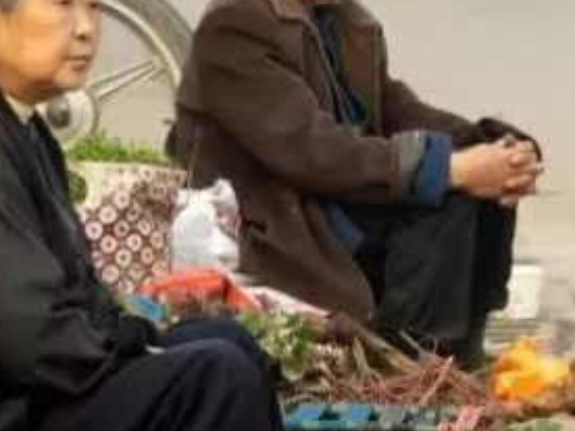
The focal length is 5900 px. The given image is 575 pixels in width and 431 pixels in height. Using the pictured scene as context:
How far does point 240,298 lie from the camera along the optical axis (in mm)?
12146

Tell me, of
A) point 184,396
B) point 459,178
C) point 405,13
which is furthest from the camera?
point 405,13

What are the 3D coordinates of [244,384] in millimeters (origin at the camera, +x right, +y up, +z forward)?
(-64, -252, 8810)

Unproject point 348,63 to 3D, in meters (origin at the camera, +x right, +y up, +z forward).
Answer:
(0.13, 0.33, 12.64)

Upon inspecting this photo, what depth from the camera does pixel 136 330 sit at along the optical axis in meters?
9.06

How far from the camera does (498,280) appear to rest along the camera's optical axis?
41.4 feet

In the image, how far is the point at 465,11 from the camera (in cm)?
2394

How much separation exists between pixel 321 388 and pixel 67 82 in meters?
2.67

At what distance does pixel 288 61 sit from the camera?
40.2 ft

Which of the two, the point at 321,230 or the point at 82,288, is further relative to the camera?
the point at 321,230

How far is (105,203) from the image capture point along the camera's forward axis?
492 inches

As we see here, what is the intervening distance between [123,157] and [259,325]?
112 centimetres

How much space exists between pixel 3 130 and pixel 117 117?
899 centimetres

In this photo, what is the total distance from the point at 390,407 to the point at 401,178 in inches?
90.5

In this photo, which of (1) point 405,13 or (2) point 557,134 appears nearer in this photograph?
(2) point 557,134

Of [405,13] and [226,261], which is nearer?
[226,261]

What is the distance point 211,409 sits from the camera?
28.7 ft

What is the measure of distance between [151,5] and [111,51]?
171 cm

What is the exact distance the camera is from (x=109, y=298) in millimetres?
9190

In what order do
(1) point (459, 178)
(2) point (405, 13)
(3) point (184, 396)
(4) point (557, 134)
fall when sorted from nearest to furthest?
(3) point (184, 396) < (1) point (459, 178) < (4) point (557, 134) < (2) point (405, 13)

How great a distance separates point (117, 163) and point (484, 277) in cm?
82

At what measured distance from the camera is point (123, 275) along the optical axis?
12.5m

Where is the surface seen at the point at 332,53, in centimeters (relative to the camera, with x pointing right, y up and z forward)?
(10, 35, 1259)
